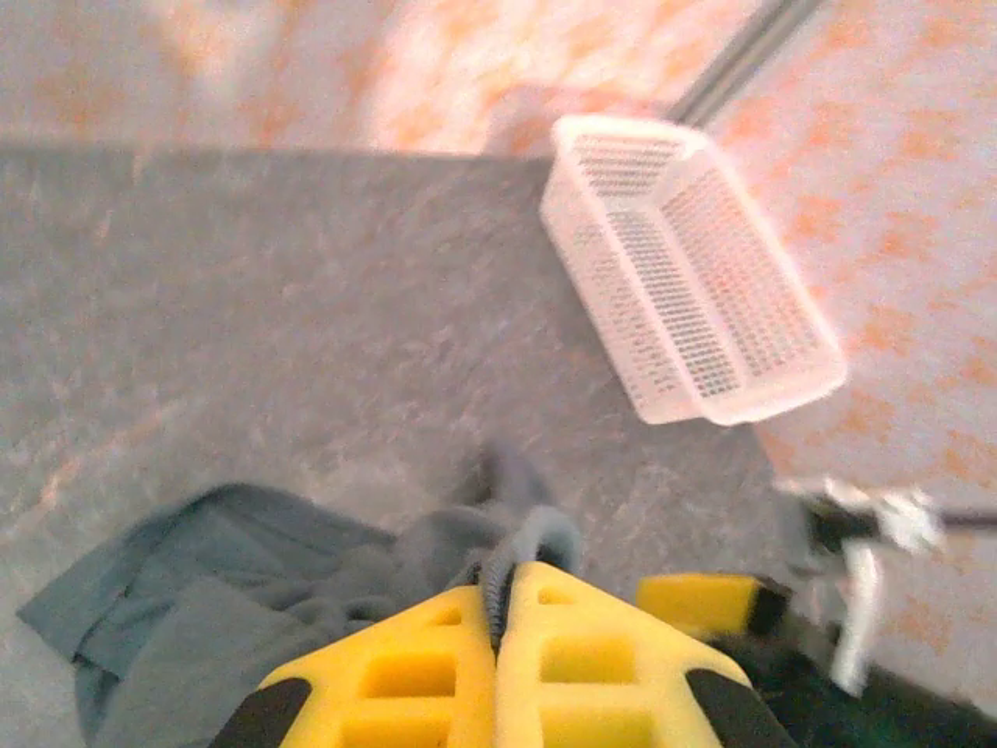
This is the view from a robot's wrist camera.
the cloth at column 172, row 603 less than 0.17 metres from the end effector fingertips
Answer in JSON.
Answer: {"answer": false}
